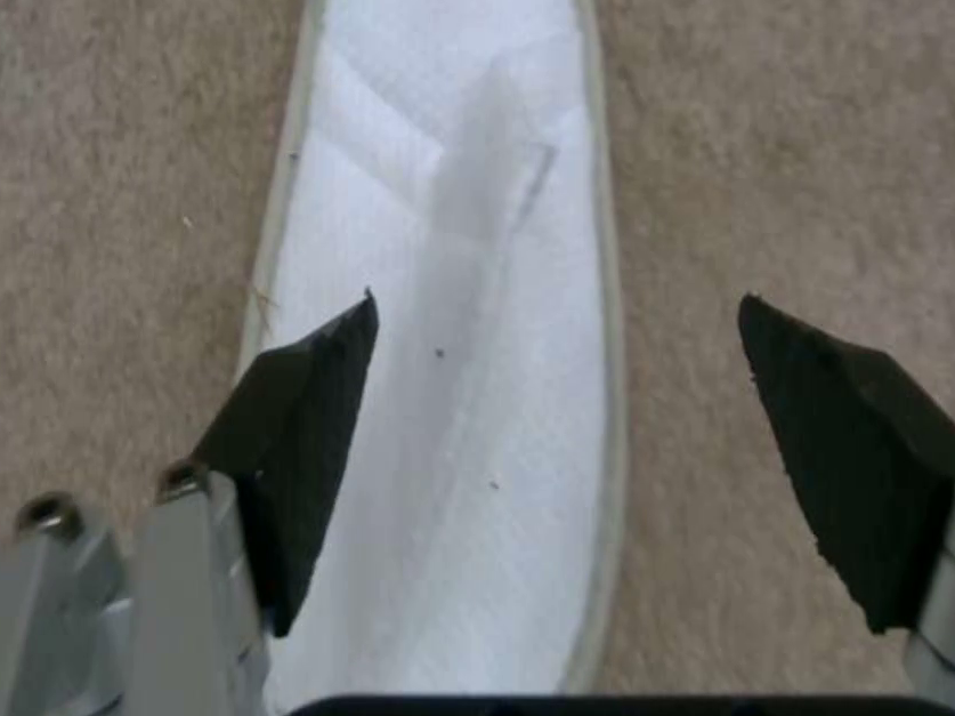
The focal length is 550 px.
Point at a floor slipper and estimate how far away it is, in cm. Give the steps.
Position in the image: (456, 299)
Edges: (245, 324), (616, 296)
Size in the image = sqrt((616 - 245)^2 + (324 - 296)^2) = 372 px
Physical size ≈ 11.1 cm
Distance from the camera = focal length * physical size / size in the image = 550 * 11.1 / 372 = 16.4 cm
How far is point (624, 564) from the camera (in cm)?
16.8
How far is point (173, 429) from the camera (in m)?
0.154
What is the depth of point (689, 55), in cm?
18.5
